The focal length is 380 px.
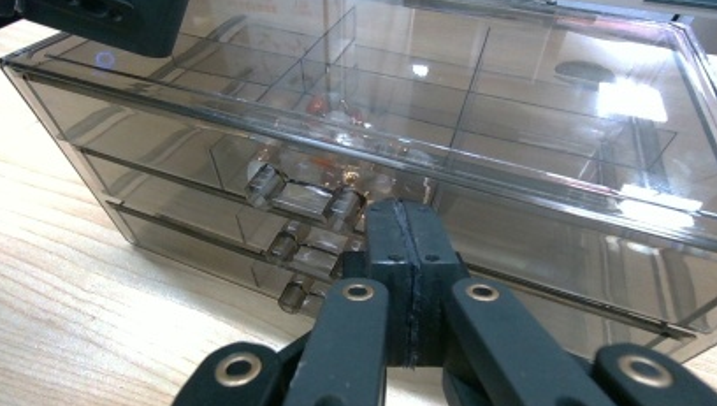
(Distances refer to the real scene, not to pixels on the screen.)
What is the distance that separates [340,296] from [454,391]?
28 mm

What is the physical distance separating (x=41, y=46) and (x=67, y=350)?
0.127 m

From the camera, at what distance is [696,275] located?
0.087 meters

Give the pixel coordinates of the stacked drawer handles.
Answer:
(297, 199)

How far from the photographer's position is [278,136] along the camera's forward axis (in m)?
0.106

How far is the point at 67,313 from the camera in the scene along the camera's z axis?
0.181 meters

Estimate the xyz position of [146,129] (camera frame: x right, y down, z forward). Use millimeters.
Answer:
(-72, -25, 131)

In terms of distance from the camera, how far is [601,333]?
0.101m

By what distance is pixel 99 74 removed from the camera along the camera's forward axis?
0.128 meters

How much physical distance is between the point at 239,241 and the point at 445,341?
108mm

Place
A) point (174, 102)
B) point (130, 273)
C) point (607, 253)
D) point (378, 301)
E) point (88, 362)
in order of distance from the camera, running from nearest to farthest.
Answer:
point (378, 301) < point (607, 253) < point (174, 102) < point (88, 362) < point (130, 273)

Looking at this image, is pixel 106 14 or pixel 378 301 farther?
pixel 106 14

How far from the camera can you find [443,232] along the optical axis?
84mm

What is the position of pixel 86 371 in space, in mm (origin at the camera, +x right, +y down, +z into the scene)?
(-117, 72, 164)

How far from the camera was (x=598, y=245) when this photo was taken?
0.093m

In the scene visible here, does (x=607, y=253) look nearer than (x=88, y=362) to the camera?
Yes

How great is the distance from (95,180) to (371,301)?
15.7 cm

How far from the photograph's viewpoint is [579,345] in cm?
10.6
